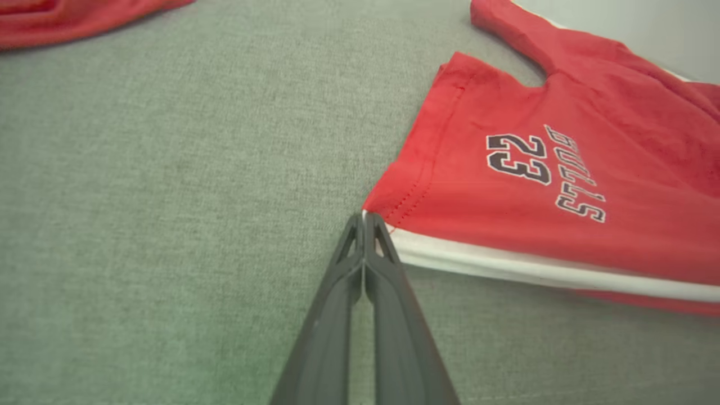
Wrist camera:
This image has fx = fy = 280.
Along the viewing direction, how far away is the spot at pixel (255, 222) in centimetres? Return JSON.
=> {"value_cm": 12.0}
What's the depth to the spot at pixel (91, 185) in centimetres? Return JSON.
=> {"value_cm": 11.2}
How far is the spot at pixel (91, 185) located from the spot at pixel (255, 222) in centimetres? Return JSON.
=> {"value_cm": 7.2}
